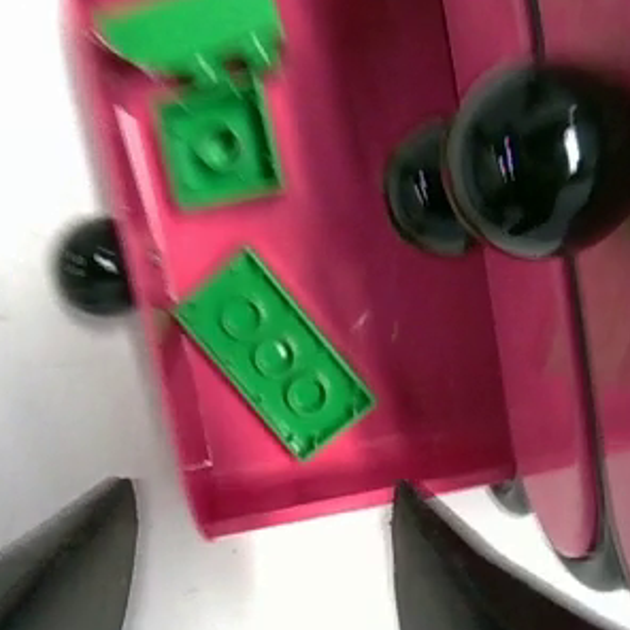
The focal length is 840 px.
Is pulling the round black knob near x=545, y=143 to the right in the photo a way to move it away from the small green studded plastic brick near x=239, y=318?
yes
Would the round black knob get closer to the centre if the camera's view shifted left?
no
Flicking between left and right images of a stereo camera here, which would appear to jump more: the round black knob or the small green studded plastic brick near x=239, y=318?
the round black knob
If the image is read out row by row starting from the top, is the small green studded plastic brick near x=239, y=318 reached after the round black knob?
yes
